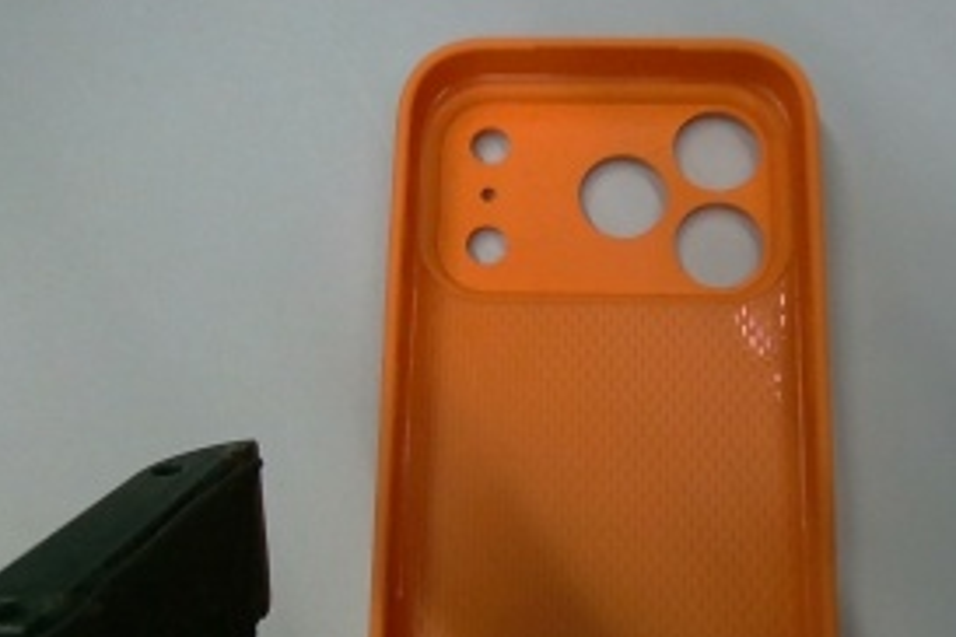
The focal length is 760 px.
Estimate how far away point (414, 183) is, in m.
0.15
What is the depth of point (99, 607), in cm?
6.0
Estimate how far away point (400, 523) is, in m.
0.14
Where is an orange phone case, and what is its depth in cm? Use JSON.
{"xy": [604, 516], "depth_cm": 13.8}
